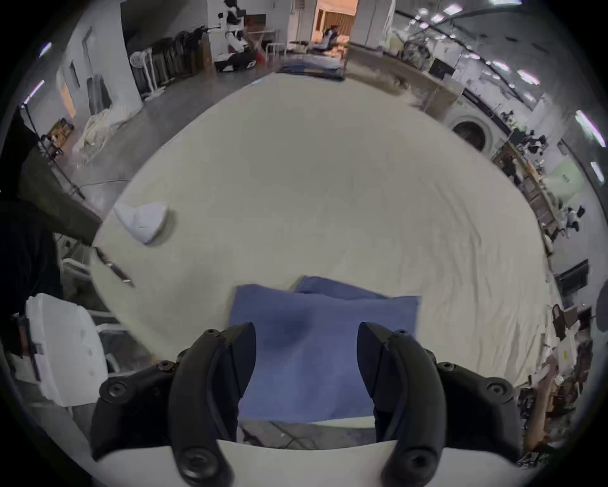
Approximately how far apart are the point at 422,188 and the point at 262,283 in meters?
0.389

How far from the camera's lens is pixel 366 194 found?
1.002 feet

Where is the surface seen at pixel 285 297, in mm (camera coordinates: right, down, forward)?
(-23, 66, 212)

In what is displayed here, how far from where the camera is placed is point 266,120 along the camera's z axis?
36.7 cm

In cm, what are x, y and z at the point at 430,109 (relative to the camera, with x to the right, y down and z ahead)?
(110.7, -117.7, 102.8)

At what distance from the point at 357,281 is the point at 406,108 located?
85.1 centimetres

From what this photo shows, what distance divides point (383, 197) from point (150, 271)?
0.411m

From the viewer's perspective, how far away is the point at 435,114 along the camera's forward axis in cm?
100.1

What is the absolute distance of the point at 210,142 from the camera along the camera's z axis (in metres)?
0.318

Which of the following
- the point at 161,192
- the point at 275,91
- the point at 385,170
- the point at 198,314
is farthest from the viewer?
the point at 275,91

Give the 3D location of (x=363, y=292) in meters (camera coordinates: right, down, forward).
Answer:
(0.082, 0.068, 0.237)

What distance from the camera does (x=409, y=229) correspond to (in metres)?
0.293

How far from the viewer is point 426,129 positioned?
51.4 cm

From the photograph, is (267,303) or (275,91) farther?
(275,91)

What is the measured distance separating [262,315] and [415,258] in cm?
25.9

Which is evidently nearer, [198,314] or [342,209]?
[198,314]

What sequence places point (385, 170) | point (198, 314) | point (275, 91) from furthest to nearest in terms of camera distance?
point (275, 91)
point (385, 170)
point (198, 314)

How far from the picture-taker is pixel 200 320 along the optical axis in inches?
7.51

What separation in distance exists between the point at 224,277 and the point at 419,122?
0.851 m

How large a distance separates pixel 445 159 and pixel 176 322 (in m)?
0.780

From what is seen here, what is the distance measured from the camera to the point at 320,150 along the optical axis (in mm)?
338

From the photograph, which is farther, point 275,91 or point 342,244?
point 275,91

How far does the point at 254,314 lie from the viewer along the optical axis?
201mm
